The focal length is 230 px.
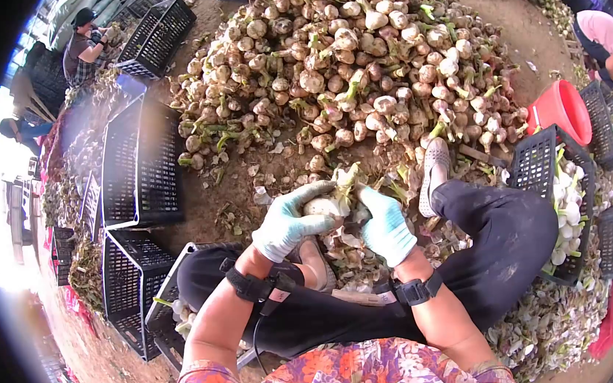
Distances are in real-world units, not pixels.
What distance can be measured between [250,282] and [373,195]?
0.200 metres

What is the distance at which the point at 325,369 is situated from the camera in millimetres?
212

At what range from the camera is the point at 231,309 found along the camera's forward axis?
26.2 cm

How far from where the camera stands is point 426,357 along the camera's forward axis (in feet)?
0.655

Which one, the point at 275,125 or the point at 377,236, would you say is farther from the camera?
the point at 275,125

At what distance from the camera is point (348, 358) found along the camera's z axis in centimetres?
22.7

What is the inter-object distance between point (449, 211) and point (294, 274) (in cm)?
37.3

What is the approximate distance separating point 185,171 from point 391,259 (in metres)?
0.745

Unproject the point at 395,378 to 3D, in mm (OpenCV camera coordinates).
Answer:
(96, 223, 183)

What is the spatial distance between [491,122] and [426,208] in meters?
0.361

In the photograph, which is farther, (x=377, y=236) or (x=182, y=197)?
(x=182, y=197)

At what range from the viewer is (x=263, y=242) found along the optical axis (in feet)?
0.920

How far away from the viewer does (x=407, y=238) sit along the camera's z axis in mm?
266

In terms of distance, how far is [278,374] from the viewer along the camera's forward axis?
0.687 ft

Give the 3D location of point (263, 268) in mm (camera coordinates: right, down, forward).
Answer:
(-60, 103, 290)

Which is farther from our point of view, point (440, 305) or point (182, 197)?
point (182, 197)

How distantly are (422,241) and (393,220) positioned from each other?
1.352 feet

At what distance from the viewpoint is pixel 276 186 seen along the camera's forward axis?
68.0 centimetres

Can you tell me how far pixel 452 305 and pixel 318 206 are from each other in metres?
0.233

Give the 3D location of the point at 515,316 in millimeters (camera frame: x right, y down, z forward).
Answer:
(634, 401, 387)

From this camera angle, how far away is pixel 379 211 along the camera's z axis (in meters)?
0.280
